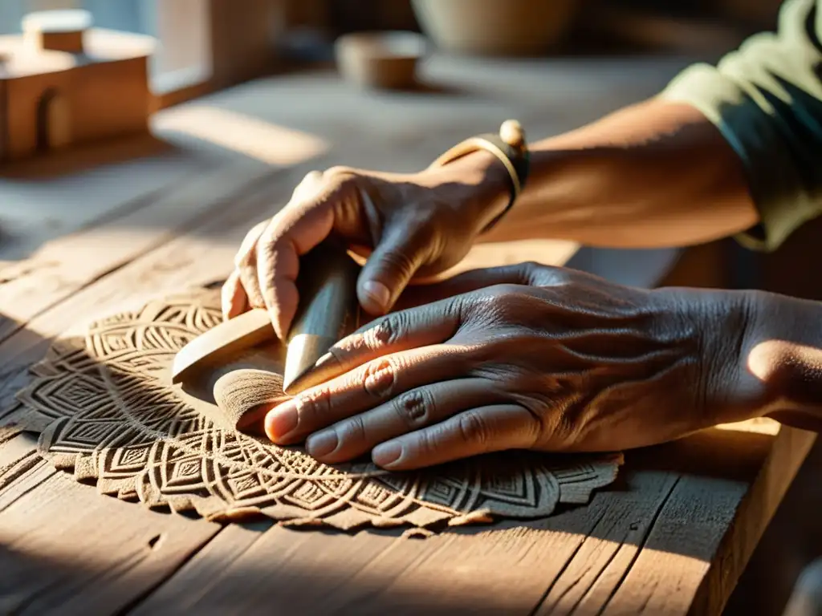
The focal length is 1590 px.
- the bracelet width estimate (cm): 5.3
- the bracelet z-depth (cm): 74.2
